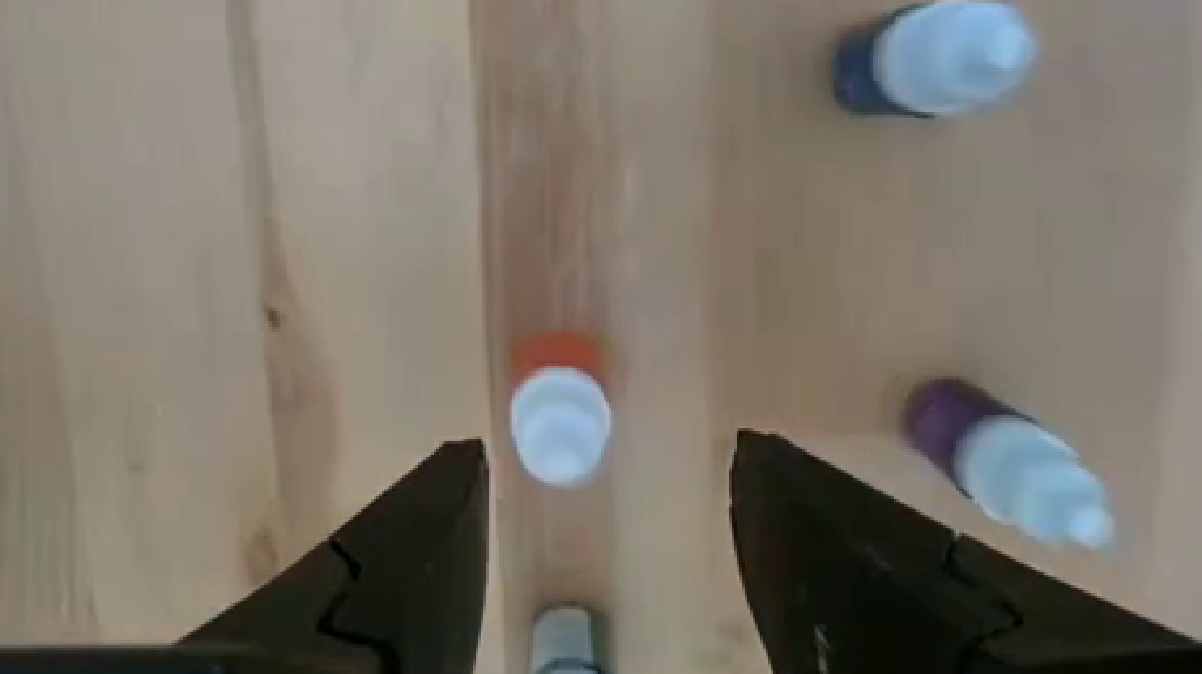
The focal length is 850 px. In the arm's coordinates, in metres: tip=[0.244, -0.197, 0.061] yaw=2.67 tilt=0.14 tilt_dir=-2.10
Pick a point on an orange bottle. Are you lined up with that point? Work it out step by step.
Orange bottle: pixel (560, 411)
Going straight down, the gripper lands at: (577, 354)
Gap right in the image ≈ -0.003 m
Gap up in the image ≈ -0.007 m
Image right, in the arm's axes = (cos(yaw), sin(yaw)) = (cos(2.67), sin(2.67)) = (-0.891, 0.454)
Image up, in the arm's axes = (-sin(yaw), cos(yaw)) = (-0.454, -0.891)
Move = gap right · image right + gap up · image up = -0.003 · (-0.891, 0.454) + (-0.007) · (-0.454, -0.891) = (0.006, 0.005) m
New position = tip + move = (0.244, -0.197) + (0.006, 0.005) = (0.250, -0.192) m
Distance to move = √(0.006² + 0.005²) = 0.008 m
Lined up (within 0.02 m)? 0.008 < 0.02, so yes
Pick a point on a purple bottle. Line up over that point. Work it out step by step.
Purple bottle: pixel (1002, 458)
Going straight down, the gripper lands at: (577, 354)
Gap right in the image ≈ 0.074 m
Gap up in the image ≈ -0.015 m
Image right, in the arm's axes = (cos(yaw), sin(yaw)) = (cos(2.67), sin(2.67)) = (-0.891, 0.454)
Image up, in the arm's axes = (-sin(yaw), cos(yaw)) = (-0.454, -0.891)
Move = gap right · image right + gap up · image up = 0.074 · (-0.891, 0.454) + (-0.015) · (-0.454, -0.891) = (-0.059, 0.047) m
New position = tip + move = (0.244, -0.197) + (-0.059, 0.047) = (0.185, -0.150) m
Distance to move = √((-0.059)² + 0.047²) = 0.075 m
Lined up before moving (within 0.02 m)? 0.075 ≥ 0.02, so no
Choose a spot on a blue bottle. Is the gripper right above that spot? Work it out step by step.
Blue bottle: pixel (936, 58)
Going straight down, the gripper lands at: (577, 354)
Gap right in the image ≈ 0.055 m
Gap up in the image ≈ 0.051 m
Image right, in the arm's axes = (cos(yaw), sin(yaw)) = (cos(2.67), sin(2.67)) = (-0.891, 0.454)
Image up, in the arm's axes = (-sin(yaw), cos(yaw)) = (-0.454, -0.891)
Move = gap right · image right + gap up · image up = 0.055 · (-0.891, 0.454) + 0.051 · (-0.454, -0.891) = (-0.072, -0.020) m
New position = tip + move = (0.244, -0.197) + (-0.072, -0.020) = (0.172, -0.217) m
Distance to move = √((-0.072)² + (-0.020)²) = 0.075 m
Lined up (within 0.02 m)? 0.075 ≥ 0.02, so no
